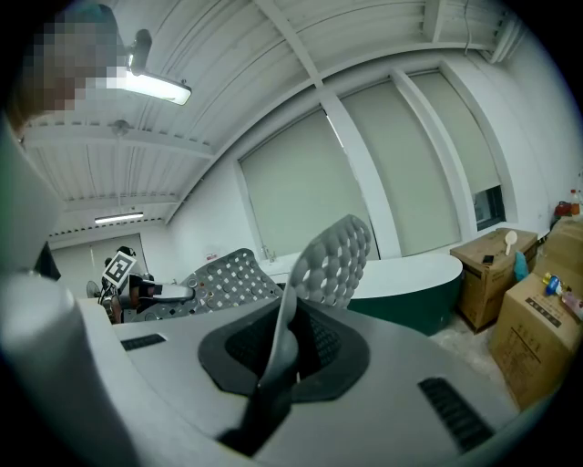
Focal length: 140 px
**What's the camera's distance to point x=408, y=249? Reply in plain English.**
The range from the camera to point x=408, y=249 is 124 centimetres.

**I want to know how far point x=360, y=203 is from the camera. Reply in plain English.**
The depth of point x=360, y=203 is 144 centimetres.

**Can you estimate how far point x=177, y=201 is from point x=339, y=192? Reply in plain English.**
Point x=339, y=192 and point x=177, y=201 sit about 369 centimetres from each other.

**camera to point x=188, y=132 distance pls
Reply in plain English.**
Looking through the camera, point x=188, y=132 is about 144 centimetres away.

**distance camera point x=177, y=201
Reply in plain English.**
The range from the camera to point x=177, y=201 is 284 centimetres.

